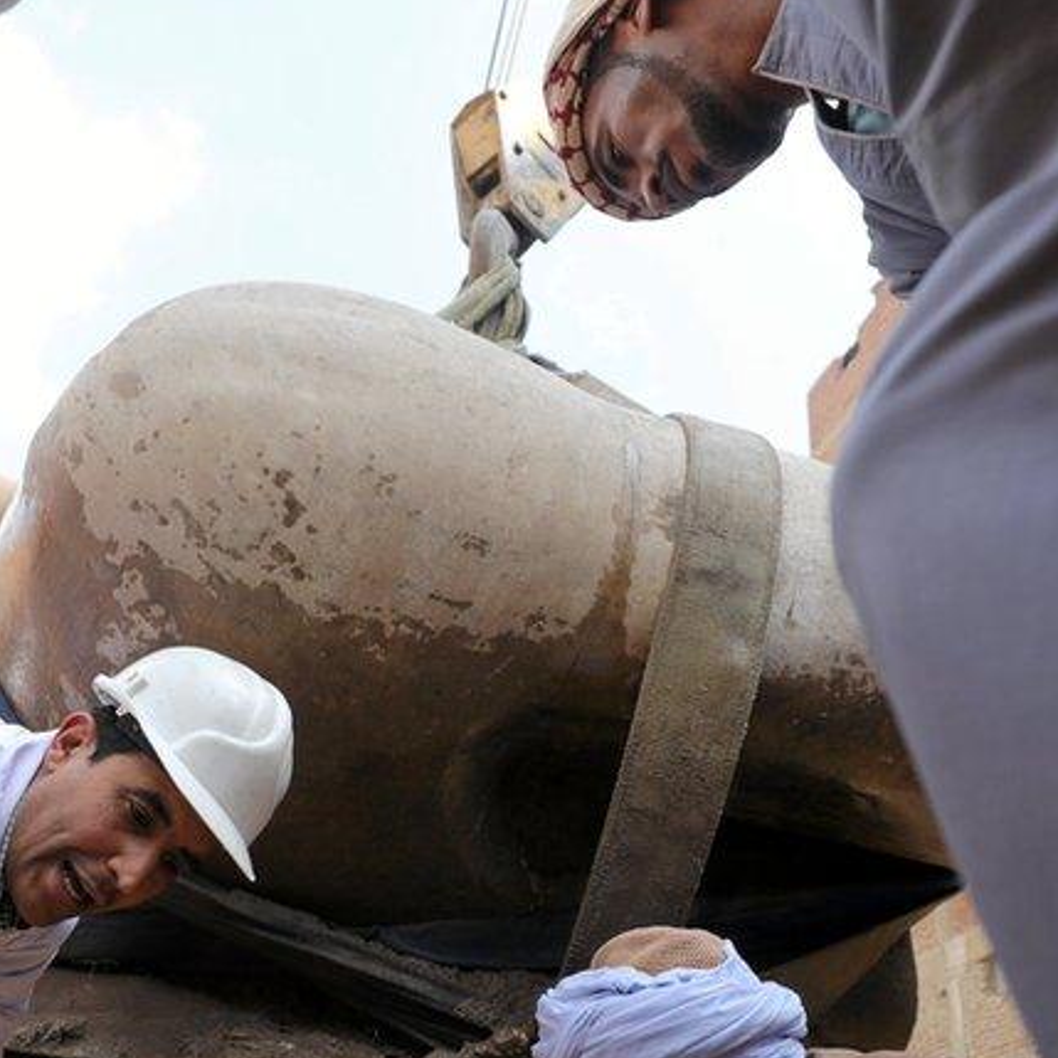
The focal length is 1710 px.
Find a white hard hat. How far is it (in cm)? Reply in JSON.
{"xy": [213, 738], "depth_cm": 201.8}
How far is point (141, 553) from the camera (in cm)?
219.5
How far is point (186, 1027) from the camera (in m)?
2.337
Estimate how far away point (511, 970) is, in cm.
233.4
